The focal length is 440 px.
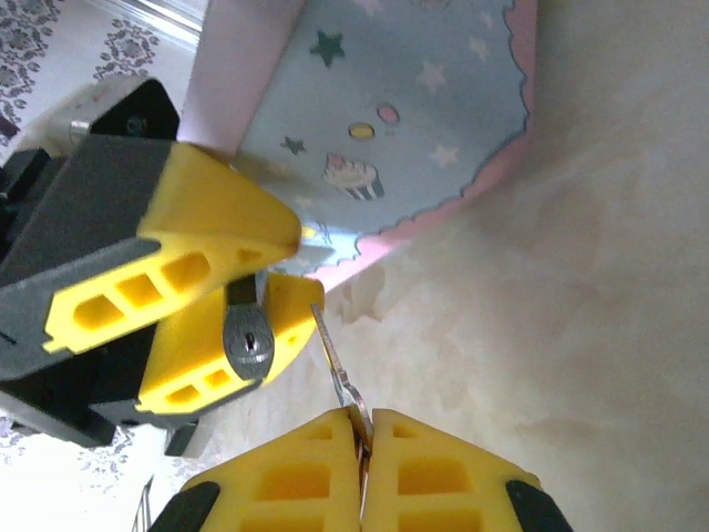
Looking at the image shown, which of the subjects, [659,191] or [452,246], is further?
[452,246]

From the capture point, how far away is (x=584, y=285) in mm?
104

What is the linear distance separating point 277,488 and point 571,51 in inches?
5.48

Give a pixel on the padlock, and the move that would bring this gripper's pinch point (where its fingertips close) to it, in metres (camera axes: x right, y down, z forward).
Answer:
[246,339], offset (-0.029, -0.017, 0.021)

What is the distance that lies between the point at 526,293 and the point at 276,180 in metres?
0.078

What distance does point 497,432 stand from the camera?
0.115m

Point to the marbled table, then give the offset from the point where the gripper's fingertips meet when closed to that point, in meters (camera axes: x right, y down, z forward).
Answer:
[576, 333], offset (0.052, -0.021, 0.009)

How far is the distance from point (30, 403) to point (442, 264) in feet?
0.428

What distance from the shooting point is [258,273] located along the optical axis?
11.4 cm

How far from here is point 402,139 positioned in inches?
4.53

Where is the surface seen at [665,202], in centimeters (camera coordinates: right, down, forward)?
(6.7, -1.5, 9.3)

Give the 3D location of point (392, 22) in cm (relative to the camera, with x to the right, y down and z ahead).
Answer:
(0.8, -5.3, 9.3)

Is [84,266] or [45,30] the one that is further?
[45,30]

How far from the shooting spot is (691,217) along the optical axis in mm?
87

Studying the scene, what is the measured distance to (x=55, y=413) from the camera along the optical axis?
0.401 ft

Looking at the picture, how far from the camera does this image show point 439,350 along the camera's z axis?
0.477 feet

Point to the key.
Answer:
(337, 365)

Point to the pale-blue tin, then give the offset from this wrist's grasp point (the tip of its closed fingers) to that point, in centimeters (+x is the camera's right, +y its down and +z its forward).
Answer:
(421, 100), offset (1.6, -7.7, 1.3)

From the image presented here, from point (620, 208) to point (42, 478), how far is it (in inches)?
30.89

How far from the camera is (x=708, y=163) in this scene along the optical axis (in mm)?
87

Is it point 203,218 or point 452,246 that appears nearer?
point 203,218
